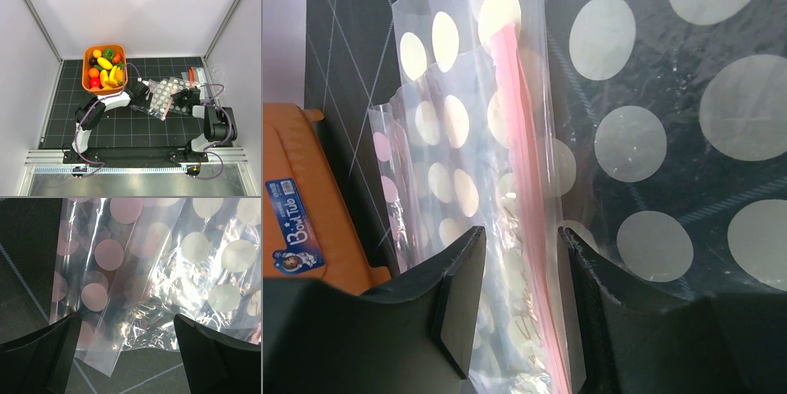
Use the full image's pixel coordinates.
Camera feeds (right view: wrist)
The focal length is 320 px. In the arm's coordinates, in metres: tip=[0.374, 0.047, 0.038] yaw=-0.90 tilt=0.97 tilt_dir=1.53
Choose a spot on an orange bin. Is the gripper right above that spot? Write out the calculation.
Orange bin: pixel (312, 237)
Spot straight below the gripper: (529, 231)
Gap right in the picture: about -0.307 m
Gap up in the picture: about -0.094 m
Picture right, in the arm's axes = (cos(yaw), sin(yaw)) = (cos(-0.90), sin(-0.90)) = (0.622, -0.783)
Picture up, in the arm's axes = (-sin(yaw), cos(yaw)) = (0.783, 0.622)
Move = gap right * picture right + gap up * picture up = -0.307 * (0.622, -0.783) + (-0.094) * (0.783, 0.622) = (-0.265, 0.182) m
New position = tip + move = (0.374, 0.047) + (-0.265, 0.182) = (0.109, 0.229) m
Distance to move = sqrt((-0.265)^2 + 0.182^2) = 0.321 m
Lined up (within 0.02 m)? 0.321 >= 0.02, so no
